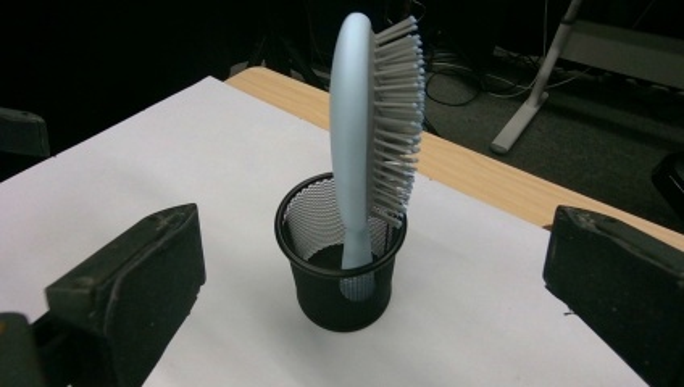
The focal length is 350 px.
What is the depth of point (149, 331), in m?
0.064
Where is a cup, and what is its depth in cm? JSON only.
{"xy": [325, 295], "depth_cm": 24.1}
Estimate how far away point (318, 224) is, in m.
0.300
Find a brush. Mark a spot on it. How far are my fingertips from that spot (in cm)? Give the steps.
Where the fingertips would meet: pixel (369, 213), depth ≈ 11.2 cm
Brush: pixel (363, 136), depth ≈ 14.7 cm
Forward = object depth − fingertip depth = 14.7 − 11.2 = 3.5 cm
Right of the fingertips ≈ 0.1 cm
Down from the fingertips ≈ -3.0 cm
Straight-line distance = √(forward² + right² + down²) = √(3.5² + 0.1² + (-3.0)²) = 4.6 cm
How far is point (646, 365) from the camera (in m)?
0.065
